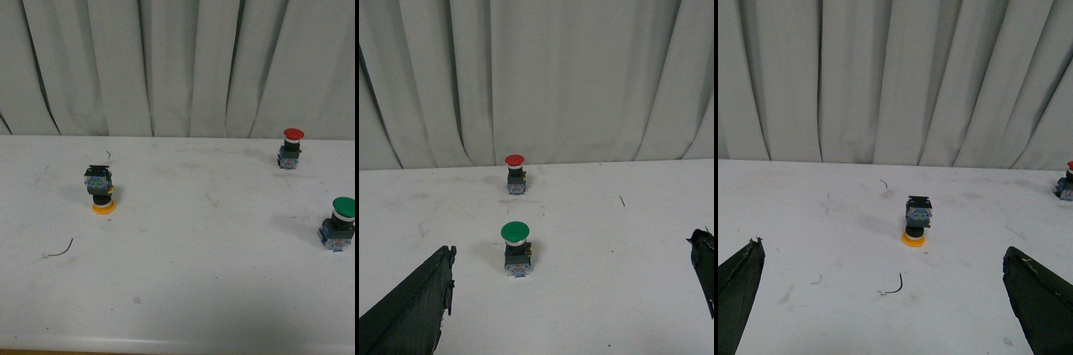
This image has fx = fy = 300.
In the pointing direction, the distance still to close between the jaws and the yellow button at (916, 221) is 10.9 in.
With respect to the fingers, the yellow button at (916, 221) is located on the right.
